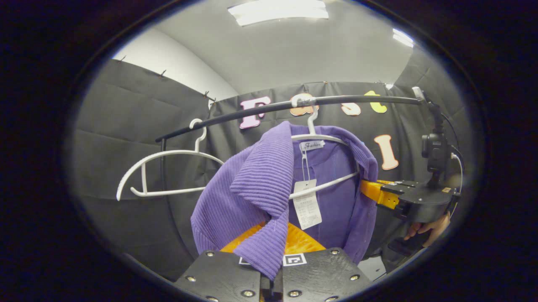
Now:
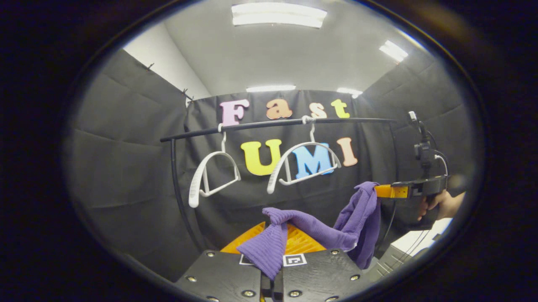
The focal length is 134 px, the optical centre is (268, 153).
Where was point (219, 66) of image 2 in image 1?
[244, 68]
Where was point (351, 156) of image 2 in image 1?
[391, 158]
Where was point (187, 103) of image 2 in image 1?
[210, 105]
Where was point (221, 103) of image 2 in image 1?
[241, 102]
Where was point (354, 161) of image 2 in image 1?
[395, 163]
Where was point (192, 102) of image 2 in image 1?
[215, 103]
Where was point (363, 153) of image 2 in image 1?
[404, 154]
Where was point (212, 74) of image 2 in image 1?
[239, 76]
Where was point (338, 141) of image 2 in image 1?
[375, 139]
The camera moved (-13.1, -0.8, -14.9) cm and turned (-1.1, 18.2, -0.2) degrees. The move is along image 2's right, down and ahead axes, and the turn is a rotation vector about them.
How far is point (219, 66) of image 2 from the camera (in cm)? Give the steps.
Match in image 1: (244, 68)
Lens distortion: too large to triangulate
Depth ≈ 190.0 cm
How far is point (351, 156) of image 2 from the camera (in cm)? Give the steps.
Match in image 1: (391, 158)
Lens distortion: too large to triangulate
Depth ≈ 110.3 cm
